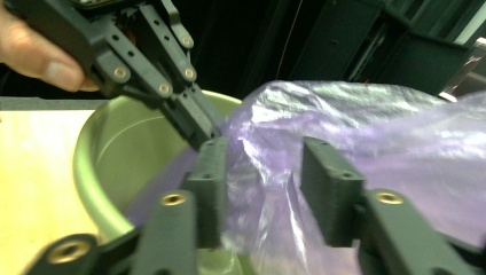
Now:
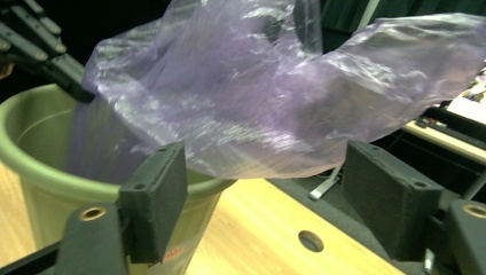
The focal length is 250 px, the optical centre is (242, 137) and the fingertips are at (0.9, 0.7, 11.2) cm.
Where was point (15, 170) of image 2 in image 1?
[89, 214]
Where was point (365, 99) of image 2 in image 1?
out of view
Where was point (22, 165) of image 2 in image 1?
[96, 211]
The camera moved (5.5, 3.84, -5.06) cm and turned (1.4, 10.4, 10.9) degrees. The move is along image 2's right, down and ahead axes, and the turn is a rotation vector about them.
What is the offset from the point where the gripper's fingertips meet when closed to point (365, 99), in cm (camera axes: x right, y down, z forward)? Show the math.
In image 1: out of view, so can't triangulate
Estimated depth ≈ 11.9 cm
Right of the camera = (x - centre x) * depth / focal length = (365 - 242) * 11.9 / 250 = 5.9 cm
Down from the camera = (y - centre y) * depth / focal length = (99 - 137) * 11.9 / 250 = -1.8 cm
From the fingertips = (right, down, depth) - fingertips = (5.9, -1.8, 11.9) - (0.9, 0.7, 11.2) = (5.0, -2.5, 0.7) cm
Between the fingers? no
